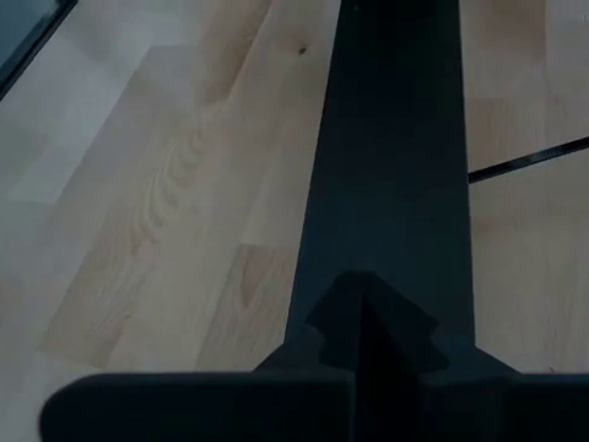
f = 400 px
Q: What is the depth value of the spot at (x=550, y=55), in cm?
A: Maybe 15.3 centimetres.
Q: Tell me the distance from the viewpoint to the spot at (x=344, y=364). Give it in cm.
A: Maybe 6.1 centimetres.
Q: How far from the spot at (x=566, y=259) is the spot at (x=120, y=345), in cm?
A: The distance is about 16.7 centimetres.
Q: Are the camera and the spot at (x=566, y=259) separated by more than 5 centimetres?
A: Yes
